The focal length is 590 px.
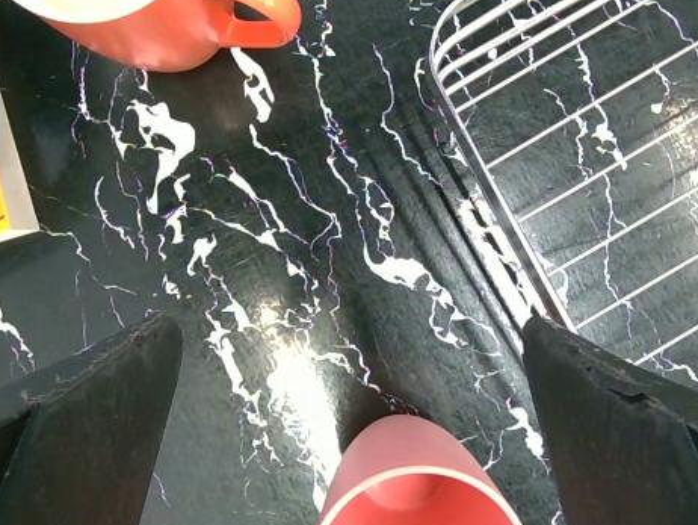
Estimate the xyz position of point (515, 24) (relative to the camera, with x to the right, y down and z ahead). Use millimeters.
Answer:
(86, -123, 299)

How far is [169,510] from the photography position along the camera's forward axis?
12.27 inches

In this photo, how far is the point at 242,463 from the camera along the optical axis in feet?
1.016

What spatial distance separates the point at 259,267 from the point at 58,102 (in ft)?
0.443

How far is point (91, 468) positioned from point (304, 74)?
0.241 metres

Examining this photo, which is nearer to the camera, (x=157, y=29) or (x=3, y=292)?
(x=157, y=29)

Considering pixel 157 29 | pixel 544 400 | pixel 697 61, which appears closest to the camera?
pixel 544 400

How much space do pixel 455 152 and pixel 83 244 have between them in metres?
0.198

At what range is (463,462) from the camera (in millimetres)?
220

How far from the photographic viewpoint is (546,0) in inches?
11.72

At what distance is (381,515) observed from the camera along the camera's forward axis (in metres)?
0.281

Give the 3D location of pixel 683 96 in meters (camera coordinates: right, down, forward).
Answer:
(0.174, -0.086, 0.298)

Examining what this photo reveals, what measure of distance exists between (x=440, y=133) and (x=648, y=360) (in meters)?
0.161

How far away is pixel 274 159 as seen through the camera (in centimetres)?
30.4

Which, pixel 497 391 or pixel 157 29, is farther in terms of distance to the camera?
pixel 497 391

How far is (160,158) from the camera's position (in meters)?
0.305

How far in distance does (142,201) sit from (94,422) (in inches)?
8.76

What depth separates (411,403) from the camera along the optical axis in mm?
307

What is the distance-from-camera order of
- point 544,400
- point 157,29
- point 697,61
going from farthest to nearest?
point 697,61 → point 157,29 → point 544,400

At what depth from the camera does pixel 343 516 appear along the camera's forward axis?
0.252 m

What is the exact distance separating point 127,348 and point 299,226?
0.194 meters

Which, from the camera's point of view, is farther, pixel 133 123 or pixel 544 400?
pixel 133 123

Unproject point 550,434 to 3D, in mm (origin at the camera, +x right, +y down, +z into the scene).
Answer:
(45, 38, 129)
